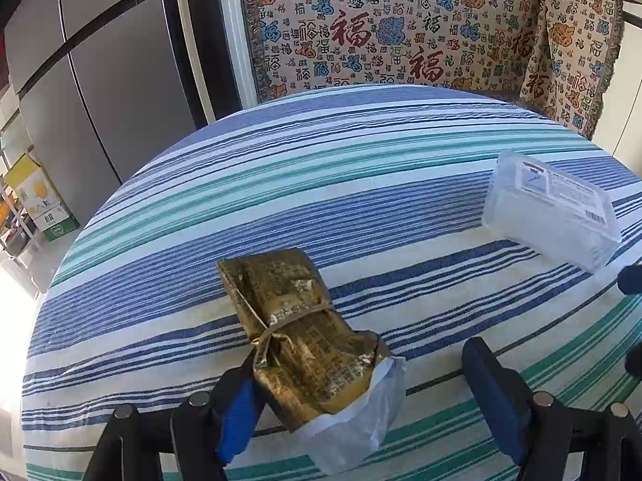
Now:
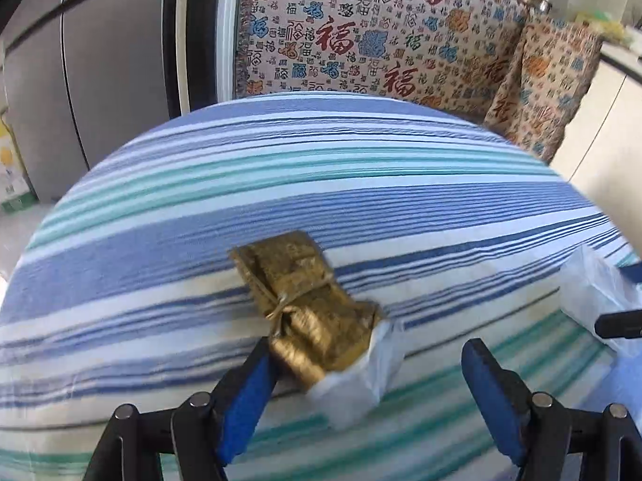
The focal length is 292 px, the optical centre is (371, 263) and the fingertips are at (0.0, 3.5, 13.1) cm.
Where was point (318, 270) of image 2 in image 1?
[314, 294]
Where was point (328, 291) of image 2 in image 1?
[324, 319]
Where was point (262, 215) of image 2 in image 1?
[263, 233]
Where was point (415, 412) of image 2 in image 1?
[419, 455]
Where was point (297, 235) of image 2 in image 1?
[293, 252]
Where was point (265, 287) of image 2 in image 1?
[253, 308]
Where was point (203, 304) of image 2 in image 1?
[200, 334]
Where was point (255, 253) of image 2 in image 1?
[246, 268]
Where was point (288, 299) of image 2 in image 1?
[278, 324]
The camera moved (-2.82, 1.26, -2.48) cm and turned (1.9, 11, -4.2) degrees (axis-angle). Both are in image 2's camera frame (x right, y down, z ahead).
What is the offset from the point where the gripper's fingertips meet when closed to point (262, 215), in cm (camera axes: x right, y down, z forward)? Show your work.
Match in image 1: (263, 233)
Lens distortion: small
With the camera's turn undone = (263, 233) rotated by (-1.9, -11, 4.2) degrees = (197, 230)
Shift in x = 197 - 262 = -65 px
Pixels from centre = 197 - 371 = -174 px
Depth = (focal length · move right - pixels from centre · move ahead) / shift = (292 · (-2.82) - (-174) · (-2.48)) / (-65) = (-823.44 - 431.52) / (-65) = -1254.96 / (-65) = 19.3 cm
Right of the camera ≈ -7.7 cm
Down from the camera ≈ -3.4 cm
From the fingertips = (right, down, depth) - fingertips = (-7.7, -3.4, 19.3) - (0.0, 3.5, 13.1) = (-7.7, -6.9, 6.2) cm
Would closing now pinch that exact spot? no
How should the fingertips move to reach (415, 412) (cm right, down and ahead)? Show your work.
Match in image 1: (419, 455)
Lens distortion: large, but it has little effect on this depth
With the camera's turn undone = (419, 455) rotated by (-1.9, -11, 4.2) degrees = (348, 468)
Shift in x = 348 - 415 = -67 px
Pixels from centre = 348 - 371 = -23 px
Depth = (focal length · move right - pixels from centre · move ahead) / shift = (292 · (-2.82) - (-23) · (-2.48)) / (-67) = (-823.44 - 57.04) / (-67) = -880.48 / (-67) = 13.1 cm
Right of the camera ≈ 2.2 cm
Down from the camera ≈ 7.5 cm
From the fingertips = (right, down, depth) - fingertips = (2.2, 7.5, 13.1) - (0.0, 3.5, 13.1) = (2.2, 4.0, 0.0) cm
Would closing now pinch that exact spot? no
